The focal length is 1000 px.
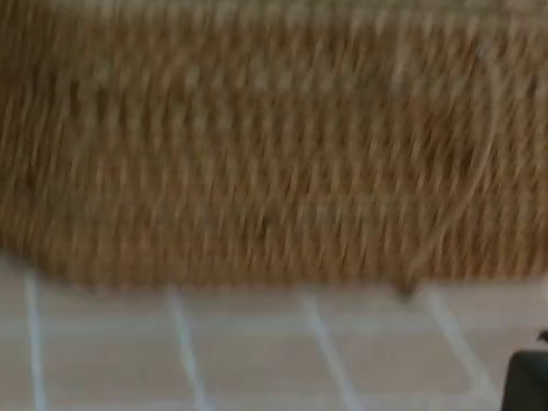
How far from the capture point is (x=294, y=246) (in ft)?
1.098

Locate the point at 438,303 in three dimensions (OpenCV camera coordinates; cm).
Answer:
(5.9, 3.5, 37.4)

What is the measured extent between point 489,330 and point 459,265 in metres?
0.026

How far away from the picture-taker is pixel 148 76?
0.283 m

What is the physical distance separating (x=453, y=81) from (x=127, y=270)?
4.65 inches

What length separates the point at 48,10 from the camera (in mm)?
270

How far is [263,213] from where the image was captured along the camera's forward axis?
321 millimetres

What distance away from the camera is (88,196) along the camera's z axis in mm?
302

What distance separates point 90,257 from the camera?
31.6 cm

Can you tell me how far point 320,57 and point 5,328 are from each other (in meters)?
0.131

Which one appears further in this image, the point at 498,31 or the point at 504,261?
the point at 504,261

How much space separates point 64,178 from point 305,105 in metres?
0.076

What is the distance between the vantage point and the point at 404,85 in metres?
0.308

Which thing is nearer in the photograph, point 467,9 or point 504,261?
point 467,9

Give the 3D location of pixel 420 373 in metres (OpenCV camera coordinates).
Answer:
(0.048, 0.055, 0.341)

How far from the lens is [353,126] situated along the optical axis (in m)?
0.313

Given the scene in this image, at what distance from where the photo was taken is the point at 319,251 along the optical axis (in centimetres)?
33.9

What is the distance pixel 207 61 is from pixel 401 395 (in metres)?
0.126

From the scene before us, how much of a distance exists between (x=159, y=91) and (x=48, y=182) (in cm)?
4.8

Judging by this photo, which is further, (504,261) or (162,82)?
(504,261)

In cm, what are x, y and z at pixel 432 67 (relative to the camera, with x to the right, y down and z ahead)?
(4.8, -4.2, 30.8)
